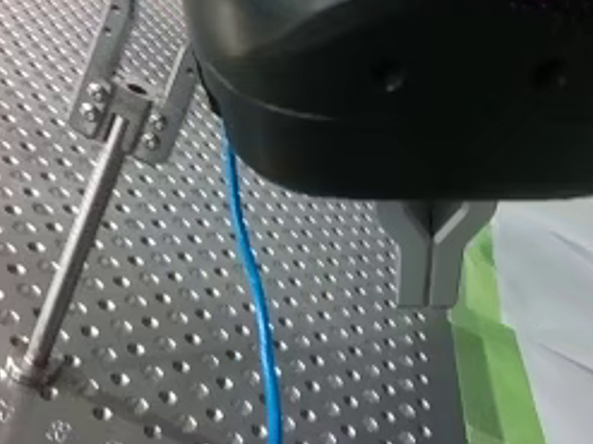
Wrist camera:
Point 111,298 has a depth from the camera of 335 mm.
As the crow flies, point 1,392 to point 217,334 is 102 mm.
The distance between the lens and point 246,202 is 462 mm.
Between point 217,334 and point 106,140, the one that lies farther from the camera is point 217,334.
The distance from point 106,140 to point 111,298 is 118 mm.
The camera is separated from point 574,284 by 606 mm.
The image puts point 1,392 at a depth of 270 mm.
